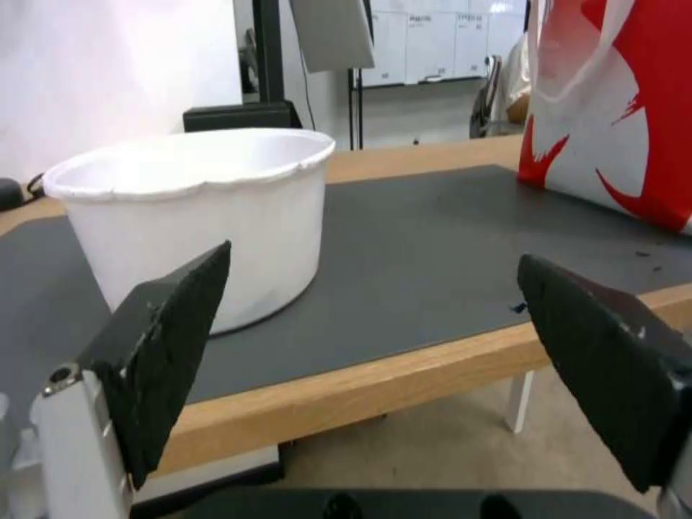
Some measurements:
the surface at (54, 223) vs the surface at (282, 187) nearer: the surface at (282, 187)
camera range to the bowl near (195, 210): 22.7 cm
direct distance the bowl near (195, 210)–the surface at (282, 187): 6.1 cm
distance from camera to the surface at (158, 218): 22.3 cm
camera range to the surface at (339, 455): 111.8 cm
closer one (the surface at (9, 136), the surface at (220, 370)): the surface at (220, 370)
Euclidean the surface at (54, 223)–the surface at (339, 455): 89.6 cm
